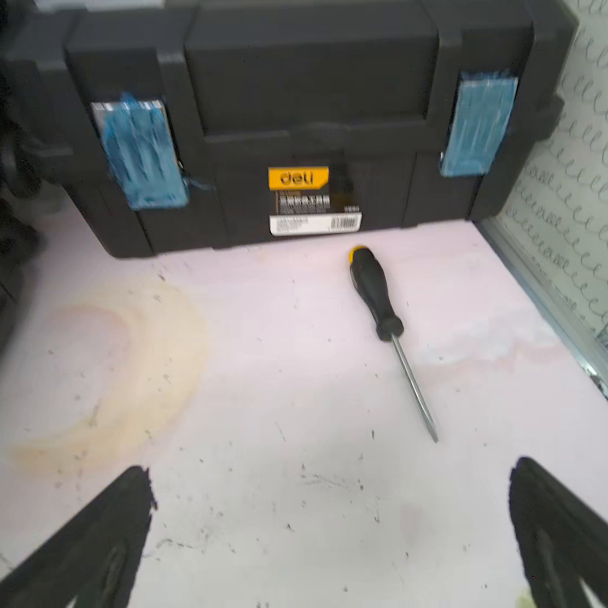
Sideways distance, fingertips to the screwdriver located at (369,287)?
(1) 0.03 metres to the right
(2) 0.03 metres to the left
(1)
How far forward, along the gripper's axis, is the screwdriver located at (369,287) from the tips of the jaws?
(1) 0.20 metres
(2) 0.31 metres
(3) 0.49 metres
(1)
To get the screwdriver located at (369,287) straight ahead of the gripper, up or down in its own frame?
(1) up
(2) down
(2)
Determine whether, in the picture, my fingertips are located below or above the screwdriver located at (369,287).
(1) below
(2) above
(1)
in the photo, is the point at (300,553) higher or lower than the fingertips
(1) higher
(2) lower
(2)
